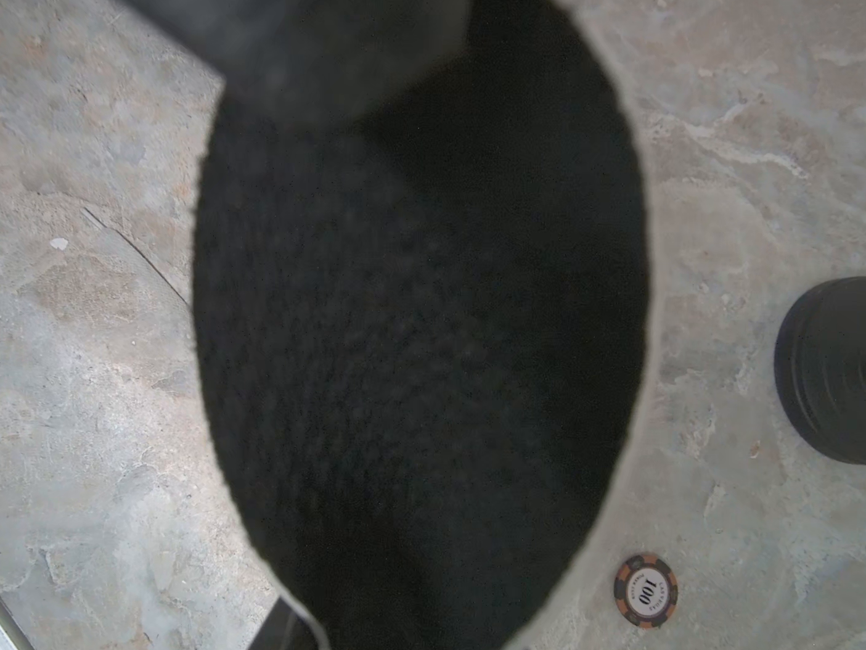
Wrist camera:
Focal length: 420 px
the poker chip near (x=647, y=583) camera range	10.2 inches
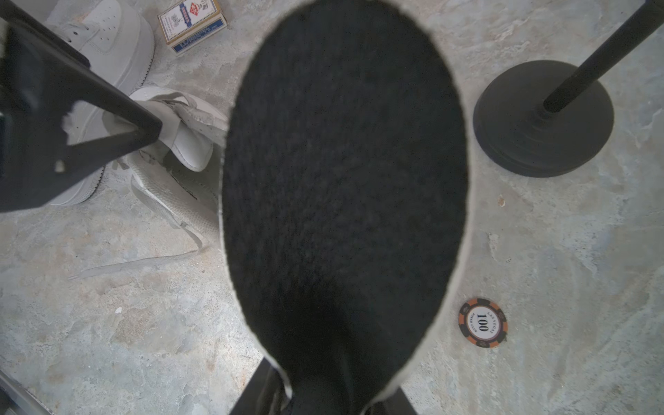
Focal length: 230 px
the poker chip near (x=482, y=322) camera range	8.5 inches
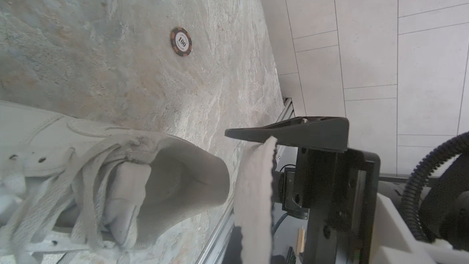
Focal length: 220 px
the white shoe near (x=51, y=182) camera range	5.0 inches
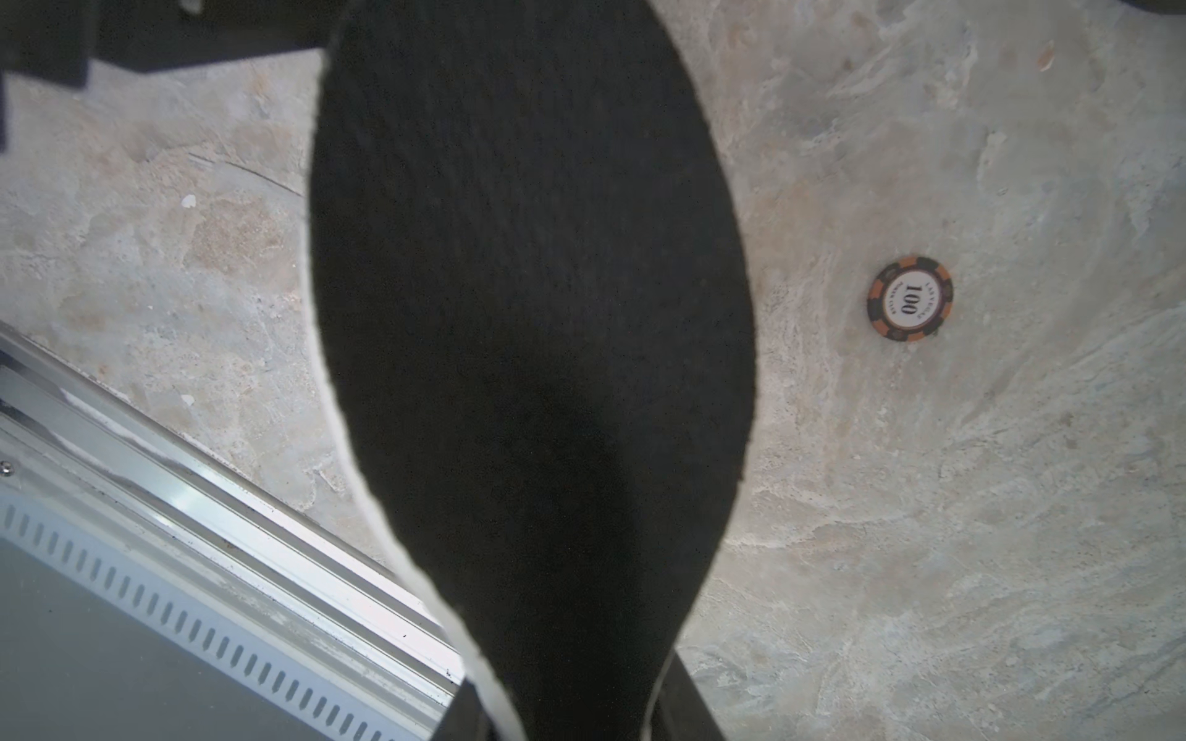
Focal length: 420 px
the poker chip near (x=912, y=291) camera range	8.6 inches
